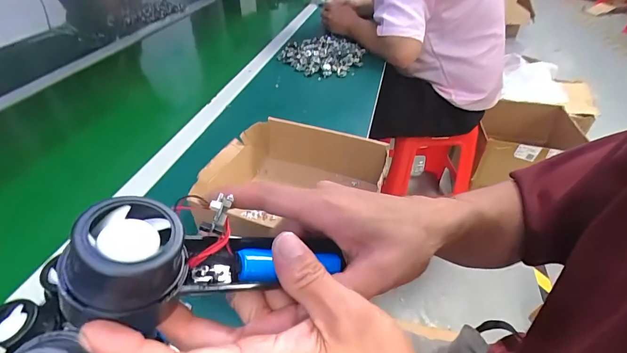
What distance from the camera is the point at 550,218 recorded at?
1.007ft

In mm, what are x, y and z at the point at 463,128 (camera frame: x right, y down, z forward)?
(465, -150, 1078)

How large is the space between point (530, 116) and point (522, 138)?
92 mm

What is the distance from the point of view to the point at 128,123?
1.697m

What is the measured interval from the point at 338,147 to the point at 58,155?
6.059 feet

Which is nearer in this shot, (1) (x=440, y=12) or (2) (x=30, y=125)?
(1) (x=440, y=12)

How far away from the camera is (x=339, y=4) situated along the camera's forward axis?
994mm

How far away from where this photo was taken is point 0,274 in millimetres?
2003

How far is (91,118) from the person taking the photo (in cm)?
167.2

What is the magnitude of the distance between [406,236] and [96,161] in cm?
204.1

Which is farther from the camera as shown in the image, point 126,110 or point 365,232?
point 126,110

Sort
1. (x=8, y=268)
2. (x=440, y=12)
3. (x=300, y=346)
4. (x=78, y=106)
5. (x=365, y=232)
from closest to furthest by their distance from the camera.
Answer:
1. (x=300, y=346)
2. (x=365, y=232)
3. (x=440, y=12)
4. (x=78, y=106)
5. (x=8, y=268)

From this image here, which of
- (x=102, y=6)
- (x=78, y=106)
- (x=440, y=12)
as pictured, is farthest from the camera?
(x=78, y=106)

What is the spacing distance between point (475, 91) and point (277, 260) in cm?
95.7

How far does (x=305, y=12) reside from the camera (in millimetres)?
1148

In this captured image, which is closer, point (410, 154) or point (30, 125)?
point (410, 154)

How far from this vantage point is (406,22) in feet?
2.777

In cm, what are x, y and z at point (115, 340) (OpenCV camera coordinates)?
(-8.7, 7.2, 15.3)

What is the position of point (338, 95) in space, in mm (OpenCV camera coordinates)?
(61, -196, 841)

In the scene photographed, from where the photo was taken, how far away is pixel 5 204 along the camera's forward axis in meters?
1.824

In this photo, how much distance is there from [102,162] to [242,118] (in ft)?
4.795

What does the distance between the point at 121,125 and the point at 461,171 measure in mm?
1558

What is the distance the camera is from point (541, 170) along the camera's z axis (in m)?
0.353
